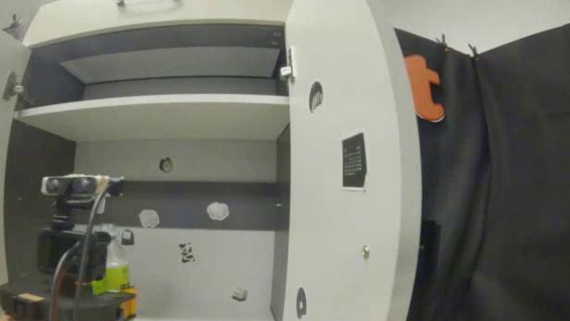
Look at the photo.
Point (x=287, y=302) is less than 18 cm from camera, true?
no

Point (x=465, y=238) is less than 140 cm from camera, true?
yes

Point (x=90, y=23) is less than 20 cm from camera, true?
no

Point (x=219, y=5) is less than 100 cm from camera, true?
yes

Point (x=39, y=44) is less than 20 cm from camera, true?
no

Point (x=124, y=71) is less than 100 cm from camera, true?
yes

